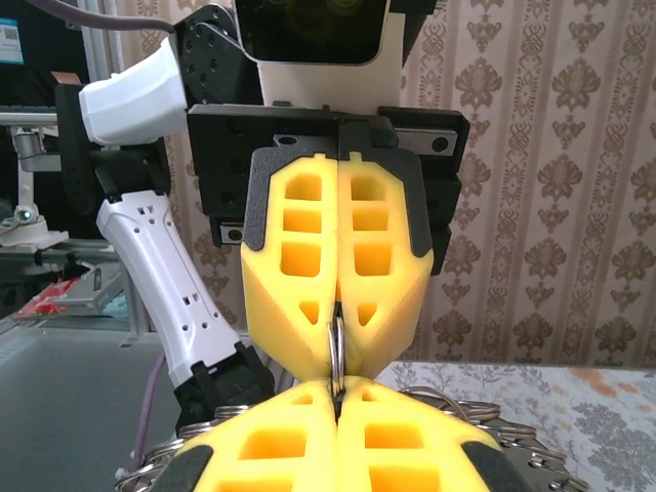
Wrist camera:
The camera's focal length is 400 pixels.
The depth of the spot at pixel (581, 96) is 58.8 cm.
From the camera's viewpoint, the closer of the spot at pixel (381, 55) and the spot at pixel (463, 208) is the spot at pixel (381, 55).
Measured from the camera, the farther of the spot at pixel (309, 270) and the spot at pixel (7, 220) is the spot at pixel (7, 220).
